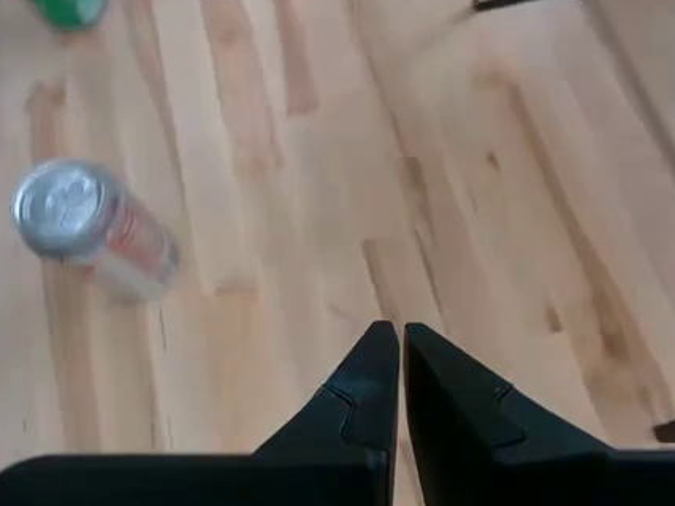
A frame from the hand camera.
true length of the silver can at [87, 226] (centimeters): 12
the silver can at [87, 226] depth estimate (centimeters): 30
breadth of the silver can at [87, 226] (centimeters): 6
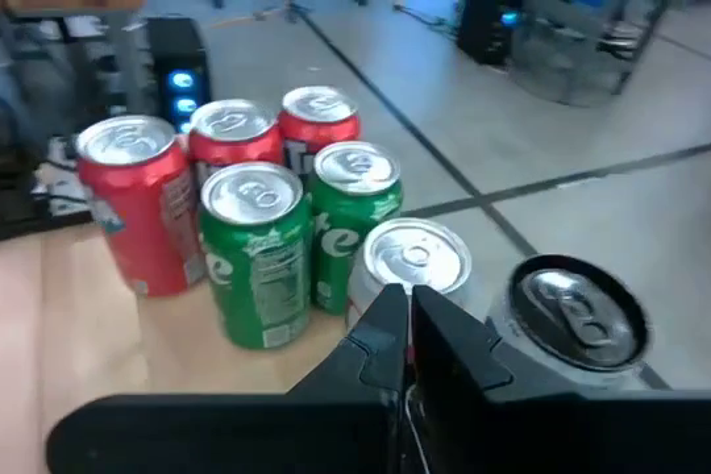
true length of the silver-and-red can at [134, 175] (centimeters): 13
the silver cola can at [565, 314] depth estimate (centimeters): 16
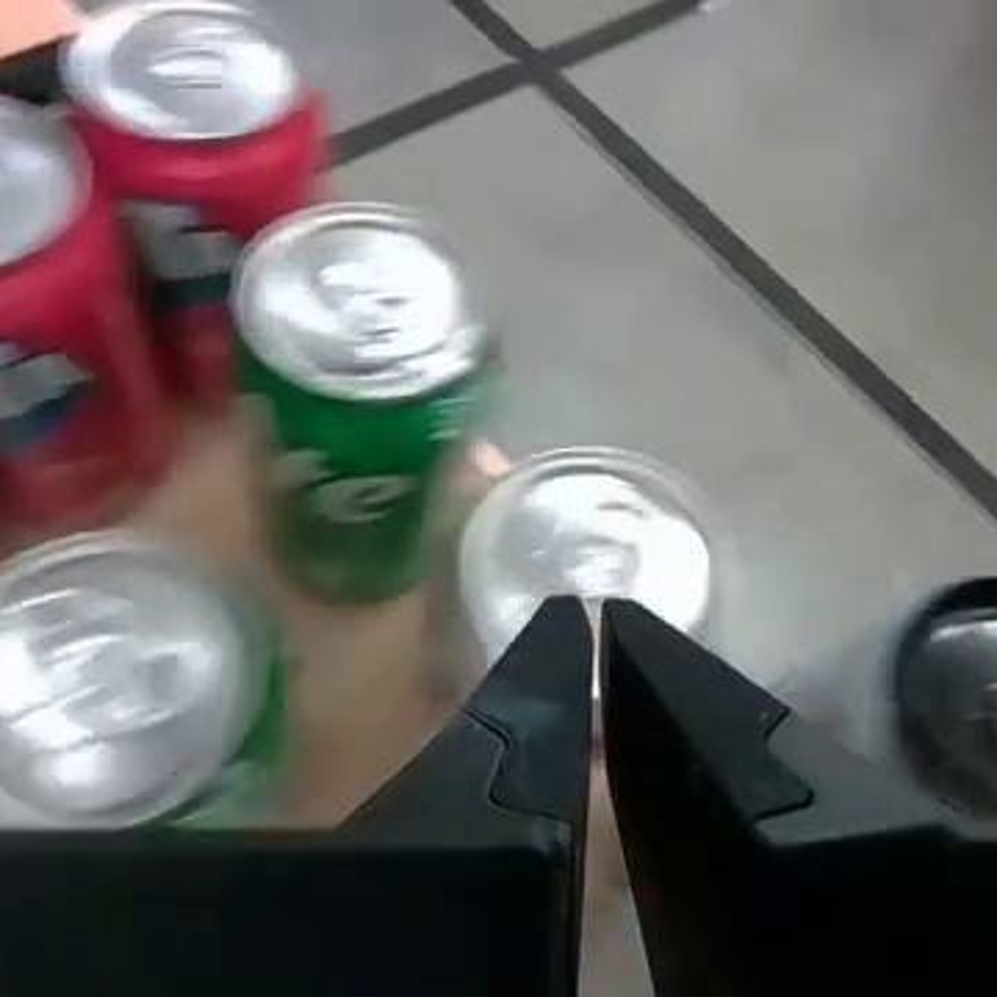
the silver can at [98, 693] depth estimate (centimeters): 15
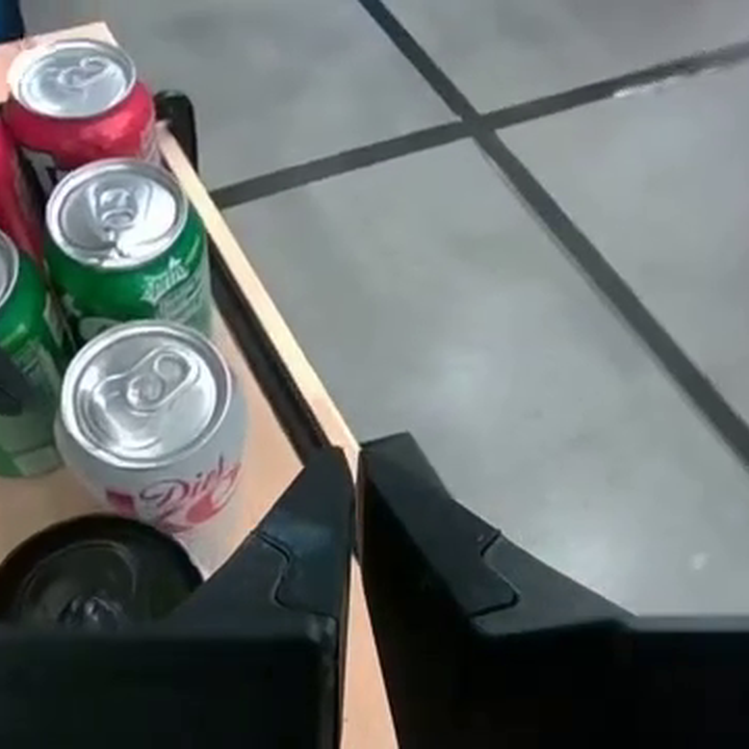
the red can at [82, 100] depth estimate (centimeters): 29
